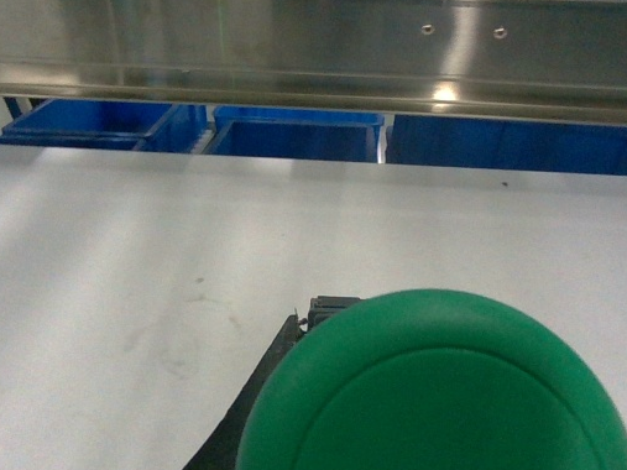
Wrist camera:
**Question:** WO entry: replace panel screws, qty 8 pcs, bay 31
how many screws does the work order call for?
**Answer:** 8 pcs

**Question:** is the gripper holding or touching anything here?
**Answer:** I can't tell, since no fingers or jaws are clearly visible and the green round object hides most of the black part behind it.

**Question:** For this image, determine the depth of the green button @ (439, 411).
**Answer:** around 0.064 m

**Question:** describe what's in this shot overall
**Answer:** A large round green object fills the lower right of the view, with a black part behind it, over a plain pale surface. Along the top there's a shiny metal bar or panel, with blue bin-like shapes visible just below it.

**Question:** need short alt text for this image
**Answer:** Round green object above a pale work surface

